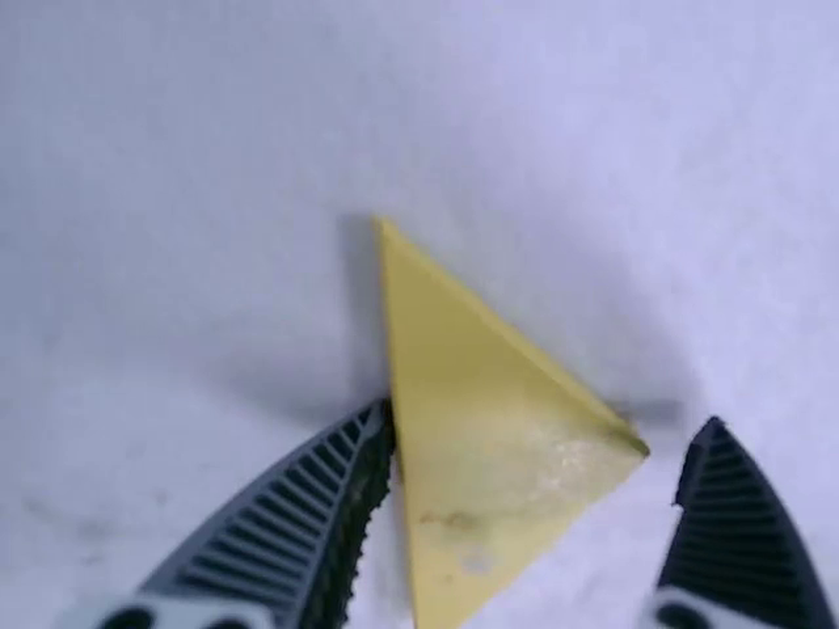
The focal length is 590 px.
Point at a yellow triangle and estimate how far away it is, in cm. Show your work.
Pixel: (507, 446)
Opposite edges: (397, 426), (604, 406)
Size in pixels = sqrt((604 - 397)^2 + (426 - 406)^2) = 208 px
Actual size: about 4.4 cm
Depth = focal length * actual size / size in pixels = 590 * 4.4 / 208 = 12.5 cm
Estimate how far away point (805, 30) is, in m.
0.106
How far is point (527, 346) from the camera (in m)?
0.121
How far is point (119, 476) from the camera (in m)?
0.134
